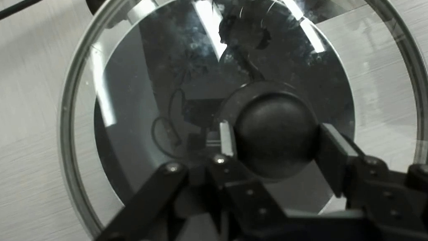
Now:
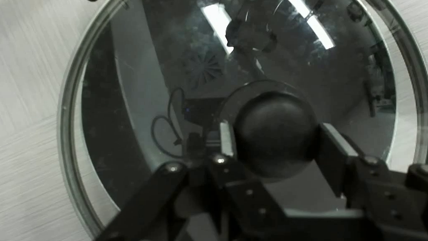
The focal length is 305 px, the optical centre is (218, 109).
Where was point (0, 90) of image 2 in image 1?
[37, 94]
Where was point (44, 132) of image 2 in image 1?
hidden
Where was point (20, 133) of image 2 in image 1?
[50, 130]
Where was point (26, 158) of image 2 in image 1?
[53, 151]
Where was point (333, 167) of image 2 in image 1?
on the gripper
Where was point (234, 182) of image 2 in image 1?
on the gripper
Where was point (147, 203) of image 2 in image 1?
on the gripper
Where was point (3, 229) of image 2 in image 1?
[30, 209]
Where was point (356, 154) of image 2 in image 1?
on the gripper
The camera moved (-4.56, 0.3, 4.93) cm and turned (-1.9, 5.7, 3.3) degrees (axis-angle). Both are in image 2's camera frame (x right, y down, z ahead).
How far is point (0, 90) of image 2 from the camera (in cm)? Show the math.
In image 1: (37, 94)
Lens distortion: small
Corrected for the turn = (37, 94) rotated by (1.9, -5.7, -3.3) degrees = (-8, 95)
Disparity in x = -8 - 0 = -8 px, too small to triangulate
Estimated depth ≈ 34.4 cm
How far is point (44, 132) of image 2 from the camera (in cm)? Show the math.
In image 1: hidden, so can't triangulate
Estimated depth ≈ 34.7 cm
